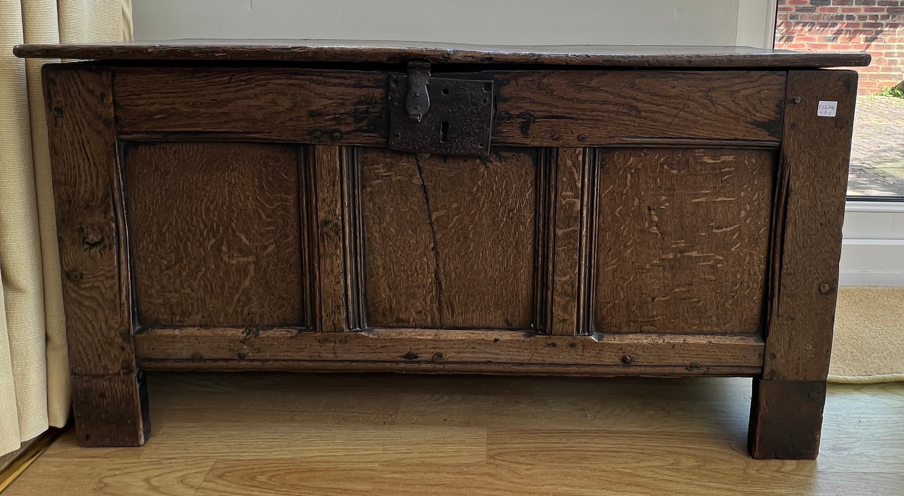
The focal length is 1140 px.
the iron lock plate breadth - 15 centimeters
the recessed panel @ (x=216, y=233) width across - 27 centimeters
depth at the oak coffer - 168 centimeters
approx. length of the wooden chest lid - 117 centimeters
length estimate for the oak coffer - 114 centimeters
